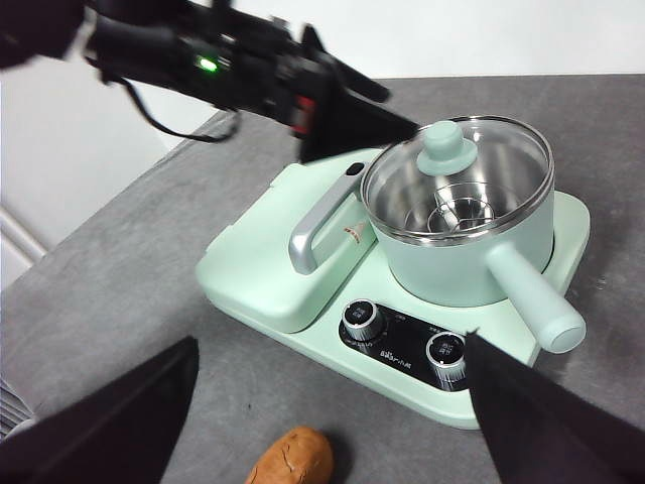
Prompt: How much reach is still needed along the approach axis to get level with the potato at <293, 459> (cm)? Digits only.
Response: 17.1

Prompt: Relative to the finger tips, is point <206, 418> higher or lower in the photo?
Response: lower

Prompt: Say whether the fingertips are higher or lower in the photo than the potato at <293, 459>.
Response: higher

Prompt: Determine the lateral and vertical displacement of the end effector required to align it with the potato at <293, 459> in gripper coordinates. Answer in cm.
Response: left by 3.0; down by 22.1

